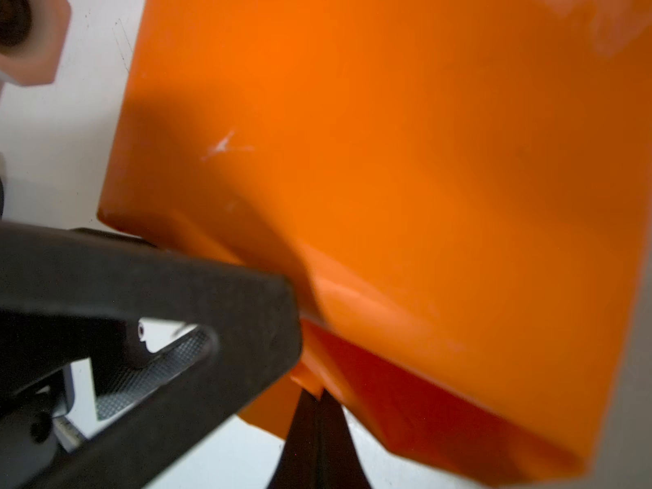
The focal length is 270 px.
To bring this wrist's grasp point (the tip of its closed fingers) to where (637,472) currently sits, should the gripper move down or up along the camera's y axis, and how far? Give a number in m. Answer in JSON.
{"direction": "down", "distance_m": 0.021}

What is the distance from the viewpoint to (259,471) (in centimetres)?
14.7

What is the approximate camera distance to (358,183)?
0.061m

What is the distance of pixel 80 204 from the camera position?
233mm

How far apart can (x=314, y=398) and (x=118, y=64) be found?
0.965 ft

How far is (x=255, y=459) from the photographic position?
149mm

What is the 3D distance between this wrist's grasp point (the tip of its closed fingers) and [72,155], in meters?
0.303

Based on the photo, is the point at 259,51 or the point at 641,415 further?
the point at 641,415

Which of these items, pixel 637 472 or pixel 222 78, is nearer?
pixel 222 78

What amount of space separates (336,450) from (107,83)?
31.0cm

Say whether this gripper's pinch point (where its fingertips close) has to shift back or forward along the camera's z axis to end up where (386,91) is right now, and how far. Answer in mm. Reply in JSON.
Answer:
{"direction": "back", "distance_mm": 36}

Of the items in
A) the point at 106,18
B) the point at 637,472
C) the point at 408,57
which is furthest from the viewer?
the point at 106,18

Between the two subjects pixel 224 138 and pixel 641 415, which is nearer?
pixel 224 138

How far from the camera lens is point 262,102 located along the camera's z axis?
0.221ft

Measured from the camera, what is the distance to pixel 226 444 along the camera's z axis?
15.7 centimetres

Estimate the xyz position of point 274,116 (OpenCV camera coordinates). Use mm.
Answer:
(-13, -29, 66)

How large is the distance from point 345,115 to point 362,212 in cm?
2.1

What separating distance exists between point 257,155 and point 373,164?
29mm

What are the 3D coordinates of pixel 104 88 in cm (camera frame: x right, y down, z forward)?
(-19.6, -12.8, 23.1)

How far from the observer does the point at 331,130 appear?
0.204 ft

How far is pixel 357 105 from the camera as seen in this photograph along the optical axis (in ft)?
0.199

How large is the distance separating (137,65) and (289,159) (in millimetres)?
67

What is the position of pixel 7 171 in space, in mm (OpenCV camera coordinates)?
(-376, -80, 307)

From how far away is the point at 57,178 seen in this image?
25.2 cm

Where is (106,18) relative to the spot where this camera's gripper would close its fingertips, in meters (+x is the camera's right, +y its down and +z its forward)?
(-0.198, -0.241, 0.143)

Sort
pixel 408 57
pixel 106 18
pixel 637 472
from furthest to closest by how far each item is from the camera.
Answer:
pixel 106 18 > pixel 637 472 > pixel 408 57
